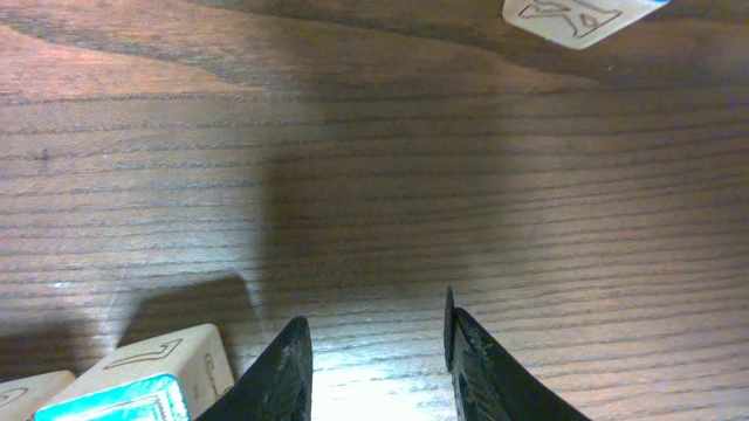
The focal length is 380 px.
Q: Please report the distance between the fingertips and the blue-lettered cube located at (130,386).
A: That's about 0.054 m.
